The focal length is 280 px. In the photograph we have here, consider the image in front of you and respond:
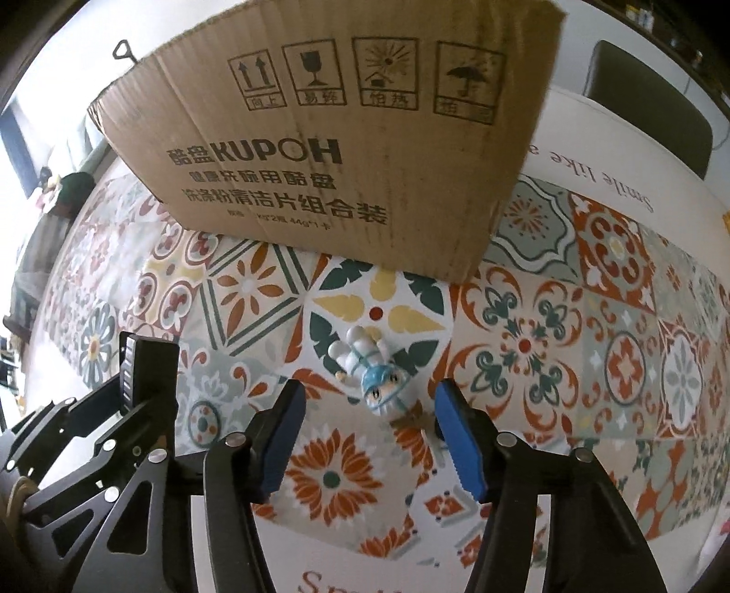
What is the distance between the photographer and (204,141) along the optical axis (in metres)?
0.092

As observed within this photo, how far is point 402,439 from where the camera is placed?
0.139 meters

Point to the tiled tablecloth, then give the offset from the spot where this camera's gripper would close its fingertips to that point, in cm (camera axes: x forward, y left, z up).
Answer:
(570, 346), offset (1.4, -12.6, 1.6)

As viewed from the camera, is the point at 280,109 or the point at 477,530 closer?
the point at 280,109

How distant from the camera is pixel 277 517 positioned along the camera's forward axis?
0.128 metres

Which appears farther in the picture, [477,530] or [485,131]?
[477,530]

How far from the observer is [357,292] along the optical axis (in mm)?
170

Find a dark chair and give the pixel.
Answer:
(648,104)

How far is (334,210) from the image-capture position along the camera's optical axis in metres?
0.124

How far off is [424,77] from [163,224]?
27.9 centimetres

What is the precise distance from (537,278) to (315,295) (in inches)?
5.68

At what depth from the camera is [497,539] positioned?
0.040 m

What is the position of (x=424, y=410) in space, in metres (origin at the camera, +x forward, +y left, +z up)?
(0.142, -0.030, -0.052)

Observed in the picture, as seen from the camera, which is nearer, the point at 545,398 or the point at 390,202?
the point at 390,202

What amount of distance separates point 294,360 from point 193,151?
0.423 feet

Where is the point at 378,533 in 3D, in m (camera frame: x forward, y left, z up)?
(0.121, -0.005, -0.122)

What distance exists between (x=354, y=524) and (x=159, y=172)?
23.8cm

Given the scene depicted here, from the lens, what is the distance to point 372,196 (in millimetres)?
107

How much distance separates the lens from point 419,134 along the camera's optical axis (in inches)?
2.82
